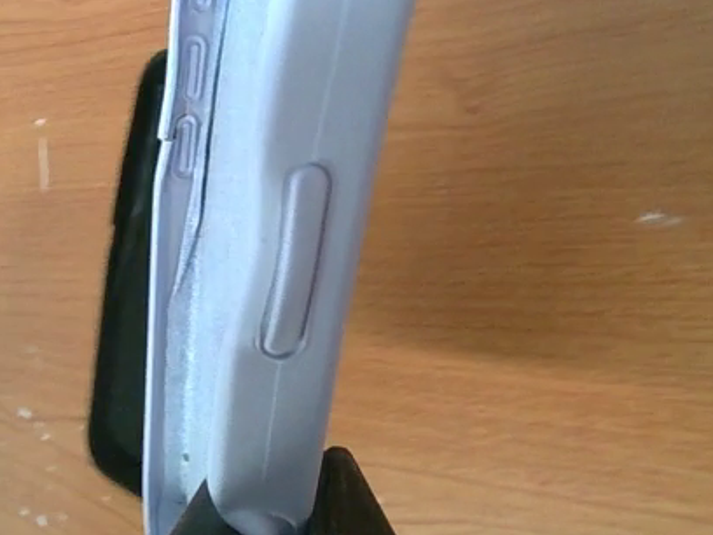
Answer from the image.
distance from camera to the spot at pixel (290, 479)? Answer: About 2.5 in
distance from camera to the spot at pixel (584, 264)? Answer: About 6.5 in
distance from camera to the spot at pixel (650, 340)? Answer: About 6.2 in
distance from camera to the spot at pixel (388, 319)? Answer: About 7.5 in
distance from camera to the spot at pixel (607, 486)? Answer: About 6.4 in
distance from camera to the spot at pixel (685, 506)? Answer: About 6.1 in
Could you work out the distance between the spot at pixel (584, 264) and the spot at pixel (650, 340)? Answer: About 0.8 in
